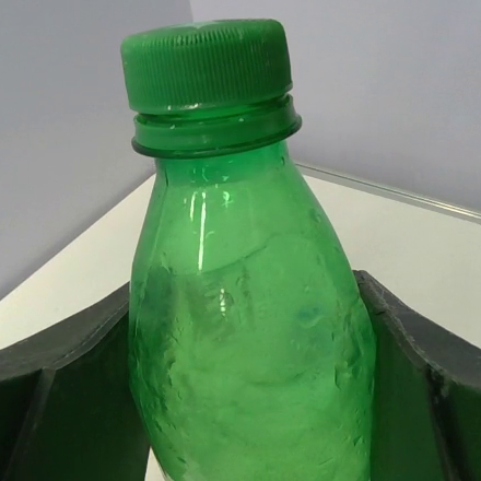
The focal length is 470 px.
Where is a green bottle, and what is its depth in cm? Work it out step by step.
Pixel: (253, 336)
Opposite edges: (136, 254), (342, 249)
Size in the image = sqrt((342 - 136)^2 + (254 - 249)^2) = 206 px
Actual size: about 4.0 cm
Depth = focal length * actual size / size in the image = 470 * 4.0 / 206 = 9.1 cm
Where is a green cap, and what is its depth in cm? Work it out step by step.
Pixel: (211, 66)
Opposite edges: (129, 99), (290, 77)
Size in the image = sqrt((290 - 129)^2 + (99 - 77)^2) = 162 px
Actual size: about 2.7 cm
Depth = focal length * actual size / size in the image = 470 * 2.7 / 162 = 7.8 cm
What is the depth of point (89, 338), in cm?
8.9
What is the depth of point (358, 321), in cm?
9.7
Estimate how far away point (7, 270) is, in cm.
70.2
